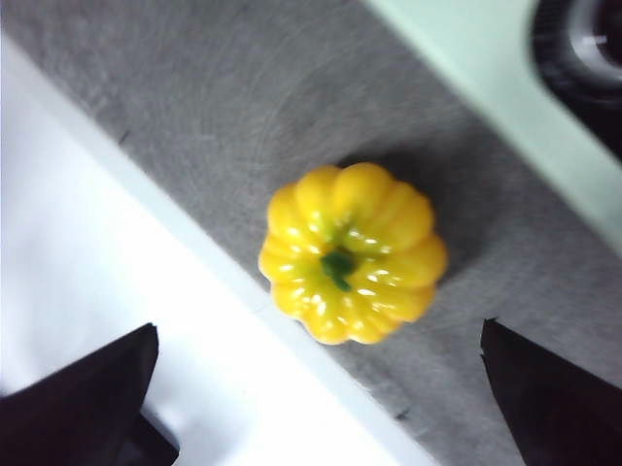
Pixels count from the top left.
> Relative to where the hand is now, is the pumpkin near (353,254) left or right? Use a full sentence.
Horizontally, the pumpkin near (353,254) is offset from the gripper to the right.
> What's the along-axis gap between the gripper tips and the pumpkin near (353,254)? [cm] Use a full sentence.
In the pointing direction, the distance still to close between the jaws and the pumpkin near (353,254) is 5.9 cm.
